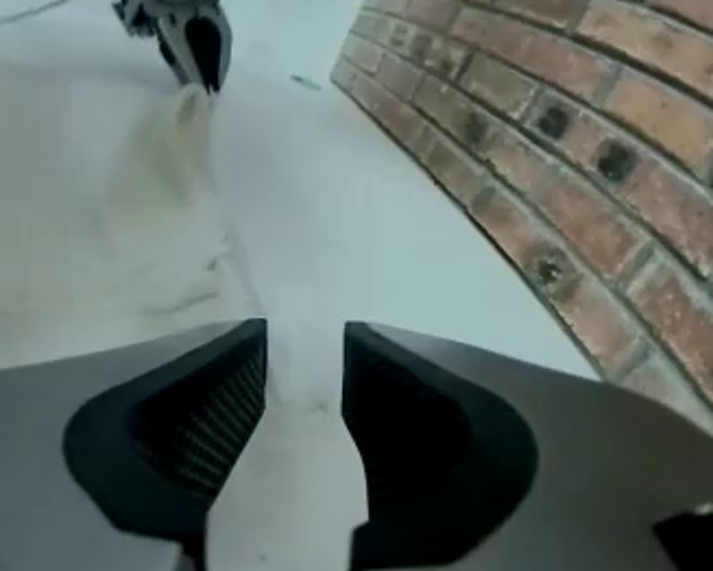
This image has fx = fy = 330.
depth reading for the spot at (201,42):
27.8 cm
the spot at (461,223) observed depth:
38.4 cm
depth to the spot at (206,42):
27.9 cm
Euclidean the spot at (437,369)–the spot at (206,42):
39.7 cm
